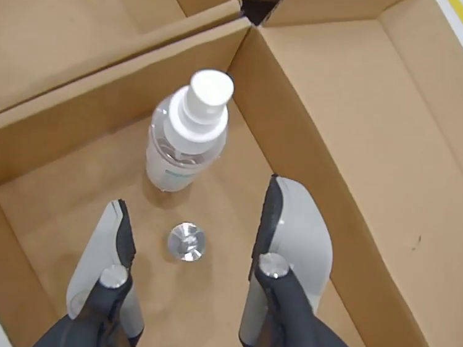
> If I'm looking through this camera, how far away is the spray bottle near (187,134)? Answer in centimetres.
Looks like 12.6 cm.
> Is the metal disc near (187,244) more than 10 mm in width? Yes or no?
Yes
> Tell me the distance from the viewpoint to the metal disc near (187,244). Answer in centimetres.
I'd say 23.4 cm.
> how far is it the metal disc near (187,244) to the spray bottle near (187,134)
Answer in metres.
It comes to 0.125 m.
